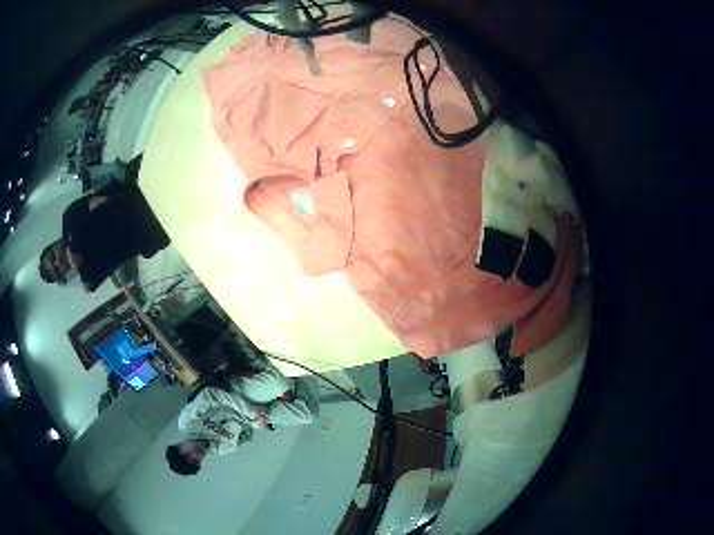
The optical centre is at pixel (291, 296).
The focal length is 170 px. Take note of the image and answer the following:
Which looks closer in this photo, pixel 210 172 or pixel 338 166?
pixel 338 166

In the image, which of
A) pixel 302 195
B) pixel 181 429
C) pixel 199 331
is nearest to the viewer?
pixel 302 195

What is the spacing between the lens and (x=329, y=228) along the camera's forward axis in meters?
0.187

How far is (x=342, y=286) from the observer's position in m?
0.243

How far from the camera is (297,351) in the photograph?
0.369 meters

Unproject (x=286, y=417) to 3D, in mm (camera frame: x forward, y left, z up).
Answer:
(1025, 35, -865)

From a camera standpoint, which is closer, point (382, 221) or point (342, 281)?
point (382, 221)

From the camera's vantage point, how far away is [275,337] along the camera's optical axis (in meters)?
0.379

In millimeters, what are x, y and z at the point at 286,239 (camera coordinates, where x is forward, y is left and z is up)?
(218, 7, 77)

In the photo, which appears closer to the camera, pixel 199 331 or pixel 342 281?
pixel 342 281

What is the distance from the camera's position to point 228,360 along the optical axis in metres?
2.105

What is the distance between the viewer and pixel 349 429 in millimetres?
1288

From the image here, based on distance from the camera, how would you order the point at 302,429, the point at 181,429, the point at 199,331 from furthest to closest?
the point at 199,331 > the point at 302,429 > the point at 181,429

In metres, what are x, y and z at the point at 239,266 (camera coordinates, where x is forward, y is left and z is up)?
(0.312, 0.100, 0.059)

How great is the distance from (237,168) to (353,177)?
0.181 metres

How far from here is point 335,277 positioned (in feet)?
0.790

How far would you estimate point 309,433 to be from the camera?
1478 mm

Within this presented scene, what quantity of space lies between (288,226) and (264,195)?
52 millimetres

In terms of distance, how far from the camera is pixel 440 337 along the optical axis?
169 millimetres

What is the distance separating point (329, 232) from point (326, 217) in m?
0.019

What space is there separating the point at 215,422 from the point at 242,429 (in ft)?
0.669

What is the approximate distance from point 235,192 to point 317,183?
0.487 ft

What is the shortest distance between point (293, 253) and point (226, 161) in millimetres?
192
